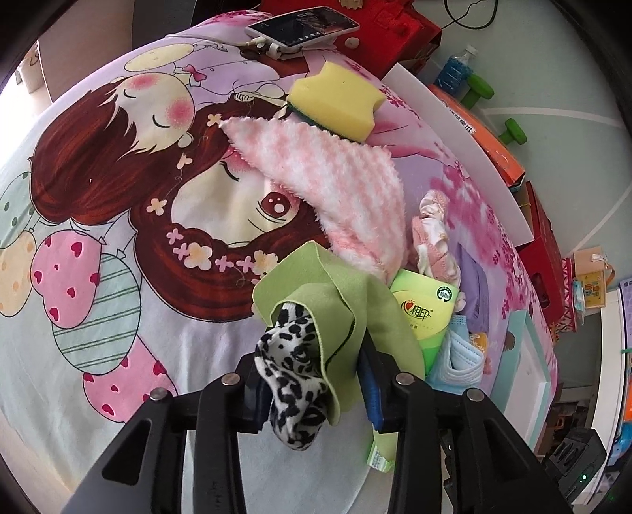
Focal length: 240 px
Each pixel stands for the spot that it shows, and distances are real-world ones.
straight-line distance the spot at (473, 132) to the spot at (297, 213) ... 0.376 metres
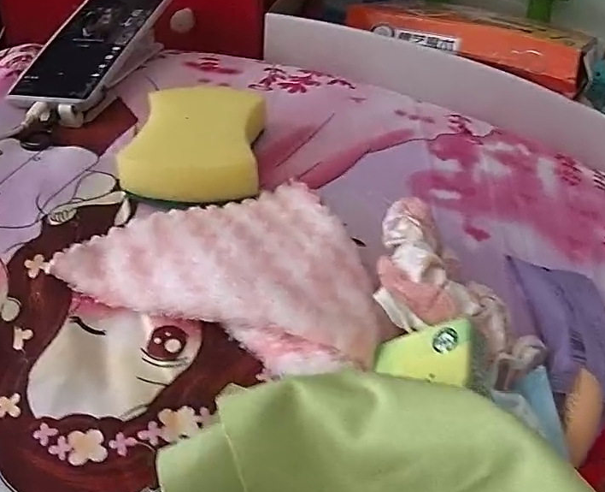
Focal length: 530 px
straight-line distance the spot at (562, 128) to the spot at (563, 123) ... 0.005 metres
